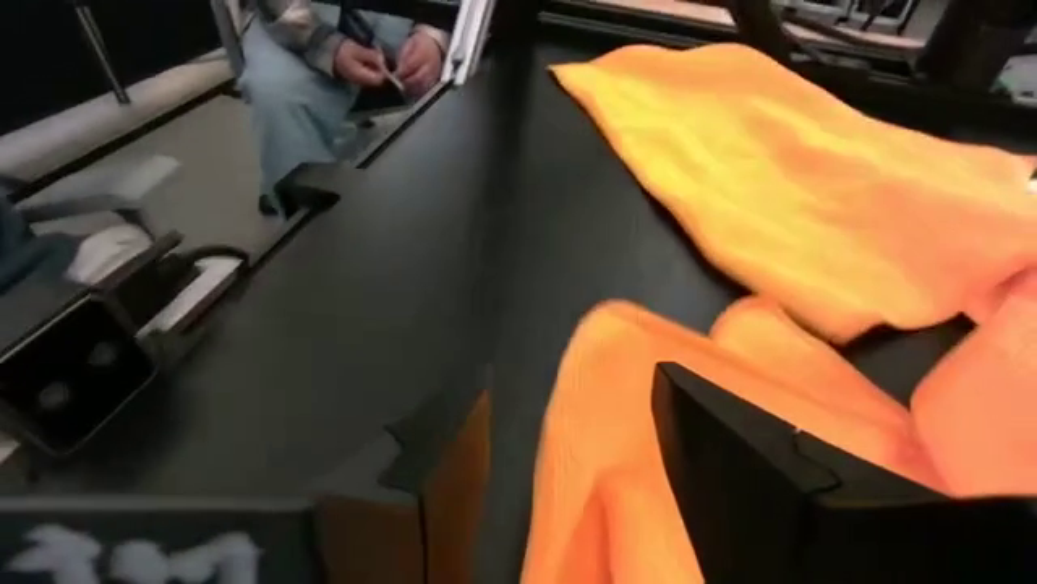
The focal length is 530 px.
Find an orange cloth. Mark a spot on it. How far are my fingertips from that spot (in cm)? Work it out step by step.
Where the fingertips would meet: pixel (572, 384), depth ~ 10.9 cm
Orange cloth: pixel (866, 218), depth ~ 27.3 cm
Ahead = object depth - fingertip depth = 27.3 - 10.9 = 16.4 cm
Right of the fingertips ~ 17.1 cm
Down from the fingertips ~ -5.9 cm
Distance = sqrt(ahead**2 + right**2 + down**2) = sqrt(16.4**2 + 17.1**2 + (-5.9)**2) = 24.4 cm
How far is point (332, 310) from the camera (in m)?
0.231
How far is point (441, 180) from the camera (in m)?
0.302
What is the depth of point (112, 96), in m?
1.911
